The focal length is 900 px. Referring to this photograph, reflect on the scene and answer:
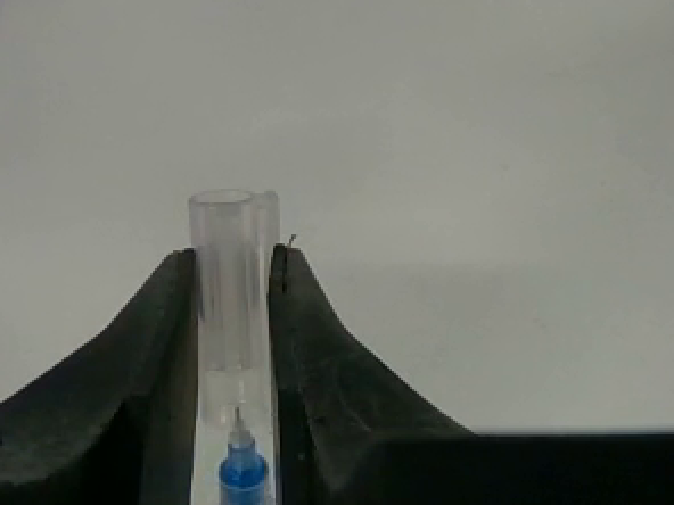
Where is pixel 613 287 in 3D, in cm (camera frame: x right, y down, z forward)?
(8.9, 1.1, 29.9)

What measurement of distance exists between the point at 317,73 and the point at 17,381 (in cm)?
31.5

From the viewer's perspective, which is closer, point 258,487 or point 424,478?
point 424,478

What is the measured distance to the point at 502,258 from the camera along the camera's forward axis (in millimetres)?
331

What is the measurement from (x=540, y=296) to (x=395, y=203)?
0.079 m

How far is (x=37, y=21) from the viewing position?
2.160 ft

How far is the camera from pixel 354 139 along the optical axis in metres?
0.393

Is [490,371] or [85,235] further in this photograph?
[85,235]

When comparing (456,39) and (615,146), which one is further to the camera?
(456,39)

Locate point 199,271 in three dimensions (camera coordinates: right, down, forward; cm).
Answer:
(-2.1, 0.3, 13.9)

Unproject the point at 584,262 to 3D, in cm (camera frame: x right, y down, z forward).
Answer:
(8.2, 0.3, 30.8)

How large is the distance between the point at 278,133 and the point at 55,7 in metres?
0.301

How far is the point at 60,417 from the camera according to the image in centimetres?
8.2

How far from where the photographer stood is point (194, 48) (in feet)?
1.622

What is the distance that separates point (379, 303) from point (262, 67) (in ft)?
0.486

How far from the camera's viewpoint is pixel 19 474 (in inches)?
2.38

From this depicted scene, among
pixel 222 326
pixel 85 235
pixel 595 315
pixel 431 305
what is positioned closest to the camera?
pixel 222 326

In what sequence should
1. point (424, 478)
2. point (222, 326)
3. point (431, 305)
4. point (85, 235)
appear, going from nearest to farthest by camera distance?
point (424, 478) → point (222, 326) → point (431, 305) → point (85, 235)

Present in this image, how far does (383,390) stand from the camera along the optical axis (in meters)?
0.092

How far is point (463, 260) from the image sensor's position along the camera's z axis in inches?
13.52

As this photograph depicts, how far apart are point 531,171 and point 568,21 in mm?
56

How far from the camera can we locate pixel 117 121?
1.795 ft

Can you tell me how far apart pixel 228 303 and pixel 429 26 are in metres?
0.251
